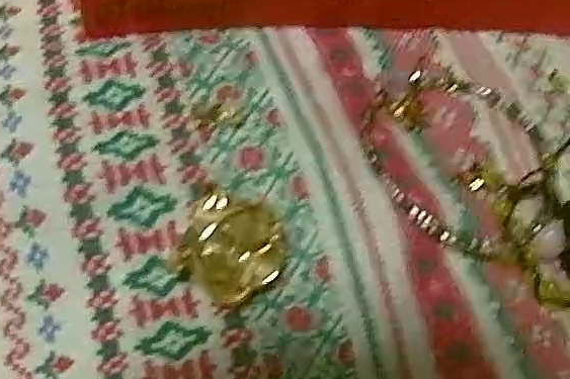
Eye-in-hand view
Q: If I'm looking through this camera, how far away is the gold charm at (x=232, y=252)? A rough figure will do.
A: 15 centimeters, roughly.
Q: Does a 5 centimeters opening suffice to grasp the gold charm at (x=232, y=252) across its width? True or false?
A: true
